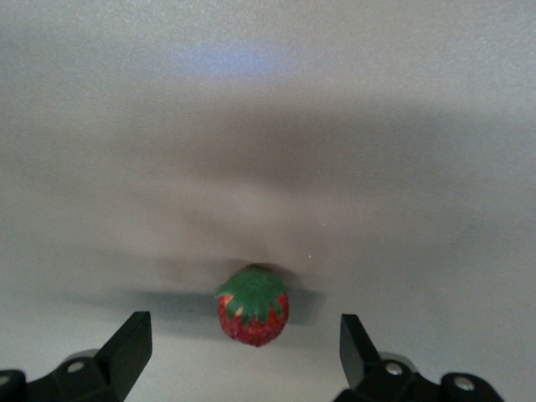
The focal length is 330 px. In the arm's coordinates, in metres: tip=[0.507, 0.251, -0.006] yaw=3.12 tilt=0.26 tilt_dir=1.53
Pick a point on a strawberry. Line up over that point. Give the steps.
Strawberry: pixel (252, 299)
Spot straight below the gripper: (248, 320)
Gap right in the picture ≈ 0.003 m
Gap up in the picture ≈ 0.029 m
Picture right, in the arm's axes = (cos(yaw), sin(yaw)) = (cos(3.12), sin(3.12)) = (-1.000, 0.022)
Picture up, in the arm's axes = (-sin(yaw), cos(yaw)) = (-0.022, -1.000)
Move = gap right × picture right + gap up × picture up = 0.003 × (-1.000, 0.022) + 0.029 × (-0.022, -1.000) = (-0.004, -0.029) m
Target = tip + move = (0.507, 0.251) + (-0.004, -0.029) = (0.503, 0.222) m
Length of the move = √((-0.004)² + (-0.029)²) = 0.029 m
Lined up before moving (within 0.02 m)? 0.029 ≥ 0.02, so no
